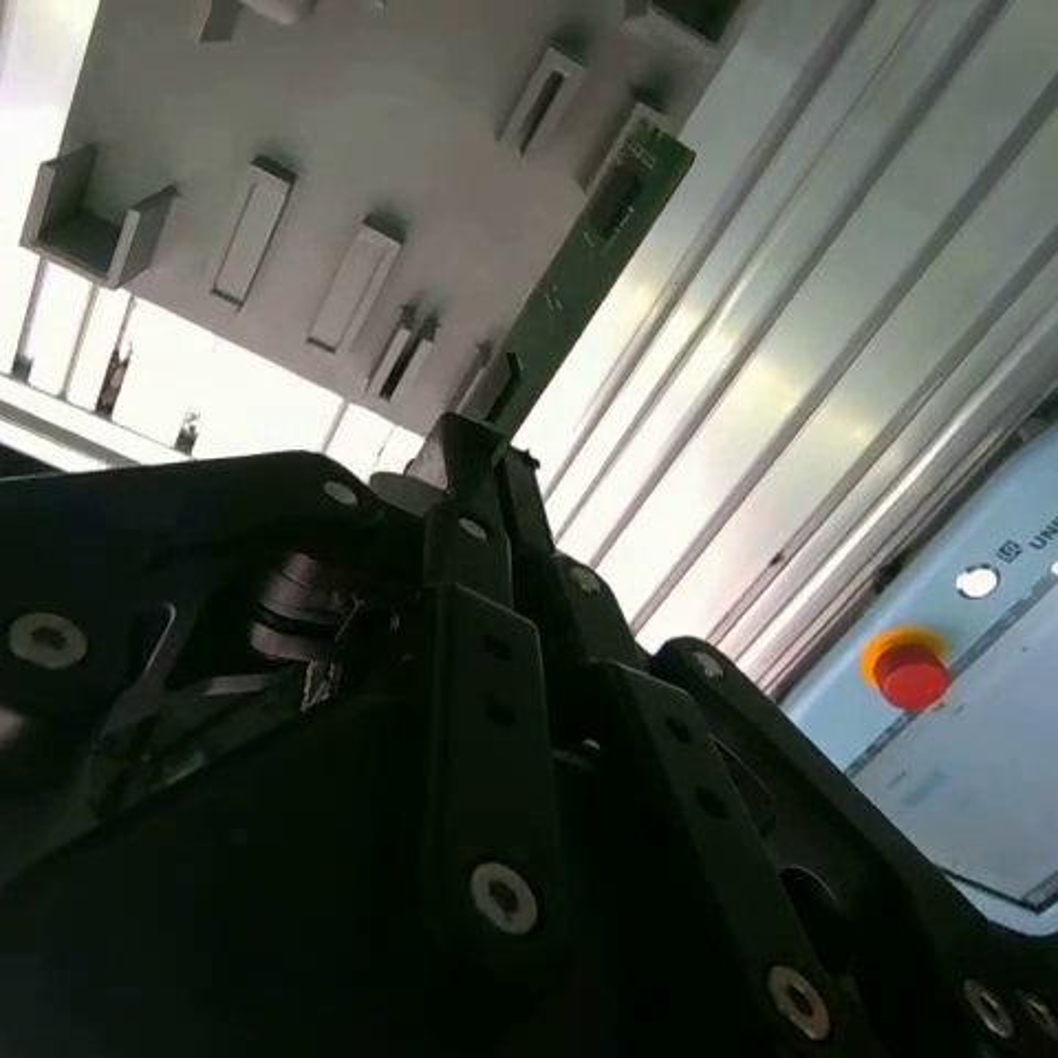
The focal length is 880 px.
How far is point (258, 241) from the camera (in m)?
0.341
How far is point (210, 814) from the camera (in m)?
0.069
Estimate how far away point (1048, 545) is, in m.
0.368
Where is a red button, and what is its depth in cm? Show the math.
Position in the image: (911, 677)
Opposite edges: (893, 649), (929, 704)
Size in pixels = sqrt((929 - 893)**2 + (704 - 649)**2) = 66 px
True size ~ 2.9 cm
Distance from the camera = focal length * true size / size in pixels = 880 * 2.9 / 66 = 38.7 cm
